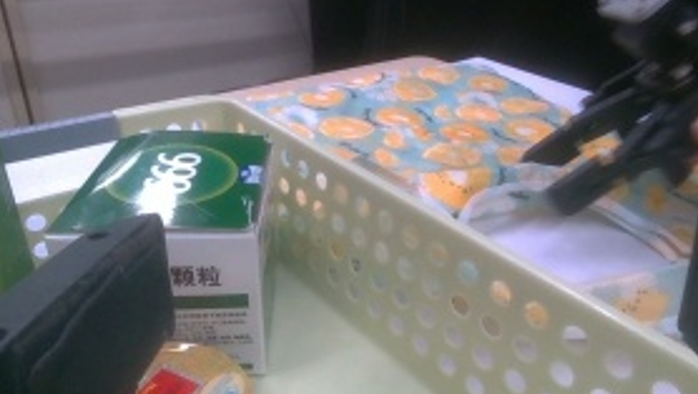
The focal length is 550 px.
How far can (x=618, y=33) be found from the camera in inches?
12.75

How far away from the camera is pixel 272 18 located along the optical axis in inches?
72.47

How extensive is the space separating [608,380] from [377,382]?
4.09 inches

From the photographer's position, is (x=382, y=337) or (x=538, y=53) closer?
(x=382, y=337)

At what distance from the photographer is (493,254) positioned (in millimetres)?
192

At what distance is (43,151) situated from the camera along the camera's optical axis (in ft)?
0.87

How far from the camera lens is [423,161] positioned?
433mm

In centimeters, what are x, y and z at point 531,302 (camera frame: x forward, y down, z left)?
(18.4, 3.6, -6.2)

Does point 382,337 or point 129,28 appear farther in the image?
point 129,28

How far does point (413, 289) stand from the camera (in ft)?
0.75

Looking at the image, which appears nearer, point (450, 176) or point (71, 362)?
point (71, 362)

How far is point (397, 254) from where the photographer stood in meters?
0.23

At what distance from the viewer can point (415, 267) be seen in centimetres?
22.5

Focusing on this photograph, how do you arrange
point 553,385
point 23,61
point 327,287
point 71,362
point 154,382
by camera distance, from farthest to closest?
point 23,61 > point 327,287 > point 154,382 > point 553,385 > point 71,362

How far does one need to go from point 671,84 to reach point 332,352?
0.25 meters

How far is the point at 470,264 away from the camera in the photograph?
0.660ft

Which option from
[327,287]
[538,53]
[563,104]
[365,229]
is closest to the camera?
[365,229]

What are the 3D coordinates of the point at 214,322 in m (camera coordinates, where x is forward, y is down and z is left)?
(0.224, 0.051, 0.054)

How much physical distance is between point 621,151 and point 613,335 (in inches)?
7.74

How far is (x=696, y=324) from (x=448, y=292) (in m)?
0.13

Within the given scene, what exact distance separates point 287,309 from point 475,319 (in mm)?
109

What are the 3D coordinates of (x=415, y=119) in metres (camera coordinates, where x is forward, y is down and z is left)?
(0.505, -0.072, -0.062)

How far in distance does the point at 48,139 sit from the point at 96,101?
1427 millimetres
